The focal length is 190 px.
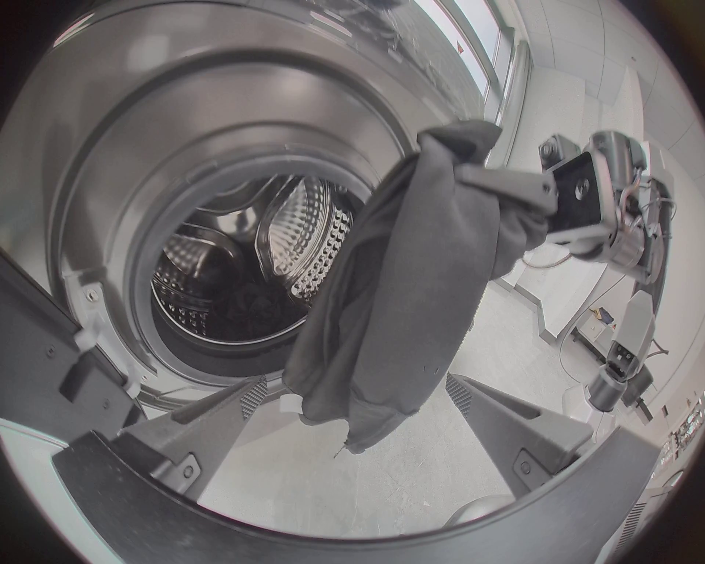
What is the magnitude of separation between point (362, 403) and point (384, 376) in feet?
0.096

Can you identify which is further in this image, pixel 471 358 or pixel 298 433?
pixel 471 358

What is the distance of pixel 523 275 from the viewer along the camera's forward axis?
1.697 metres

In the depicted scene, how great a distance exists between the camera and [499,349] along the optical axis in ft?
3.134

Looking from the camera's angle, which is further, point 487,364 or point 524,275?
point 524,275

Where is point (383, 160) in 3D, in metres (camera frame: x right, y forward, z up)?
(0.034, 0.181, 0.130)

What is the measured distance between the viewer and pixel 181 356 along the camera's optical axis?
0.514ft

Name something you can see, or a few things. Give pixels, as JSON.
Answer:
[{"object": "drum", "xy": [294, 235]}]

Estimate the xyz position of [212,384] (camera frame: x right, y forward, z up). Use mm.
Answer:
(-182, 196, -135)

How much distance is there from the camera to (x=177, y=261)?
1.115 feet

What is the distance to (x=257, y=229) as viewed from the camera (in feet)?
1.325

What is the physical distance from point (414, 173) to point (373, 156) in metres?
0.103

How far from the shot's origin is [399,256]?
9.7 centimetres

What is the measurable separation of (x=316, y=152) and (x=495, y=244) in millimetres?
145

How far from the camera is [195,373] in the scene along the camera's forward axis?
0.171 m

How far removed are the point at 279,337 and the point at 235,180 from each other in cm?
29.7

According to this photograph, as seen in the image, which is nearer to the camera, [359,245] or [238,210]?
[359,245]

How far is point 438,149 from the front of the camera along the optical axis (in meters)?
0.095
